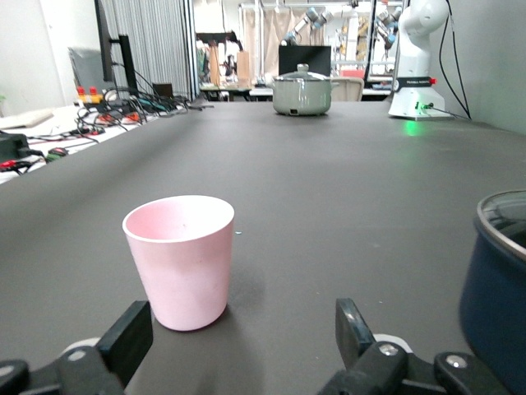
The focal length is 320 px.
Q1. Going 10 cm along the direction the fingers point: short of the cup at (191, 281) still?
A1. No

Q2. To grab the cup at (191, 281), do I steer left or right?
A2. left

